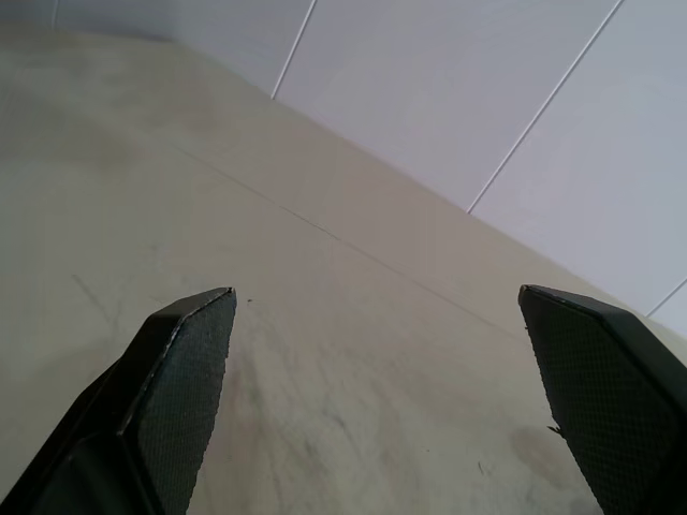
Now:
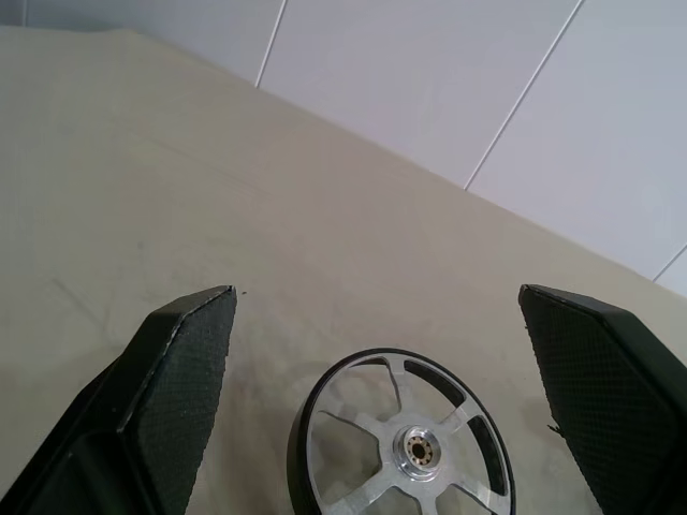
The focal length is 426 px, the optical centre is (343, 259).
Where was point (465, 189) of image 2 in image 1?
[468, 212]
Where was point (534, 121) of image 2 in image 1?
[541, 151]
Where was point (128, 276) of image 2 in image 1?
[138, 274]
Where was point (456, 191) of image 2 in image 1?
[461, 213]
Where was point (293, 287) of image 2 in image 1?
[296, 297]
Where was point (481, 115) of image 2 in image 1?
[490, 141]
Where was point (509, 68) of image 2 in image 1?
[521, 97]
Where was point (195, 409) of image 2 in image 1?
on the gripper
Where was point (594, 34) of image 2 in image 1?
[605, 72]
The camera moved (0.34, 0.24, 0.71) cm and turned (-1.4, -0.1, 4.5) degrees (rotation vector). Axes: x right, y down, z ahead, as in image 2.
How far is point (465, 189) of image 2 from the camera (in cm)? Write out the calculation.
In image 1: (468, 212)
Lens distortion: small
Without the rotation = (468, 212) rotated by (1.4, 0.1, -4.5) degrees = (465, 192)
Parallax in y = 192 − 189 = 3 px, too small to triangulate
Estimated depth ≈ 71.9 cm
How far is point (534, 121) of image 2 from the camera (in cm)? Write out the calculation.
In image 1: (541, 151)
Lens distortion: small
Without the rotation = (541, 151) rotated by (1.4, 0.1, -4.5) degrees = (534, 124)
Parallax in y = 124 − 121 = 3 px, too small to triangulate
Estimated depth ≈ 65.5 cm
